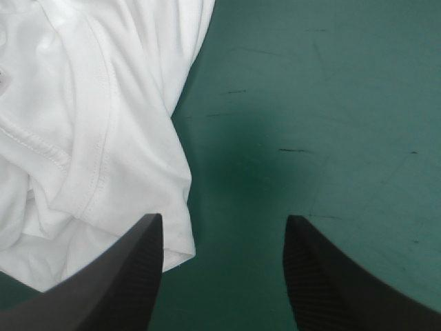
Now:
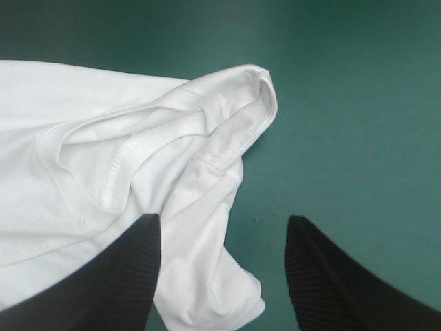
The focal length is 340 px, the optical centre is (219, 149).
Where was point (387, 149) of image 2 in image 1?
out of view
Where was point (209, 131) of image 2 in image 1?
out of view
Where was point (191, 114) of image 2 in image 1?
out of view
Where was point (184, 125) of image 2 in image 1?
out of view
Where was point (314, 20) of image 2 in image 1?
out of view
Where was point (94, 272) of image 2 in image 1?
on the gripper
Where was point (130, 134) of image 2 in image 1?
out of view
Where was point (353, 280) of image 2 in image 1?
on the gripper
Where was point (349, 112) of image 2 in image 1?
out of view
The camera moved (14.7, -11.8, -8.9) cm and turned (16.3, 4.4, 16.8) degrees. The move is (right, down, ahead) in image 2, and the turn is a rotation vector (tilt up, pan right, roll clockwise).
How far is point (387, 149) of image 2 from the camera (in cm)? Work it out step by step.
Match in image 1: out of view, so can't triangulate
Depth by eye ≈ 34.1 cm
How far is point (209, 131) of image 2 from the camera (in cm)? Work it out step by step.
Match in image 1: out of view, so can't triangulate
Depth by eye ≈ 33.7 cm
